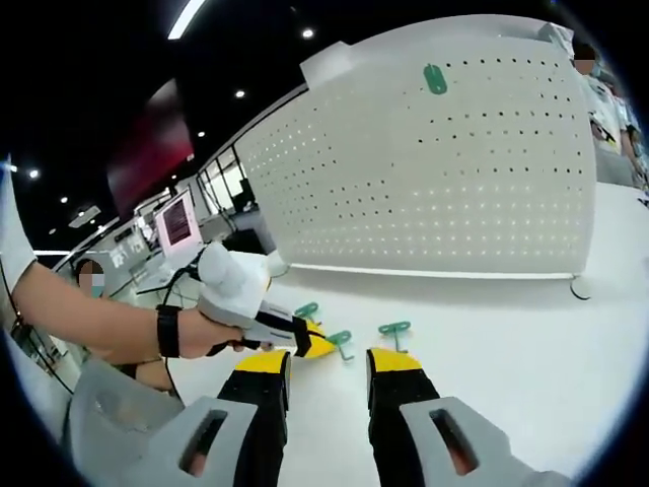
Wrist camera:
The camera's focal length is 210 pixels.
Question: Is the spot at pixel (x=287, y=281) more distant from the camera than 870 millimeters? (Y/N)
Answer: N

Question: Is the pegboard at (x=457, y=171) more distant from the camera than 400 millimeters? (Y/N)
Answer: N

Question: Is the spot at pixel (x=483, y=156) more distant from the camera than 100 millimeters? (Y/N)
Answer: Y

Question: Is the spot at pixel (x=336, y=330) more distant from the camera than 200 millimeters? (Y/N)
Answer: Y

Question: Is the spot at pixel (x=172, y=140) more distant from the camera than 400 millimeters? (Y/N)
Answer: Y

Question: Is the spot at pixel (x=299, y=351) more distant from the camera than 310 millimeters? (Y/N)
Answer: N

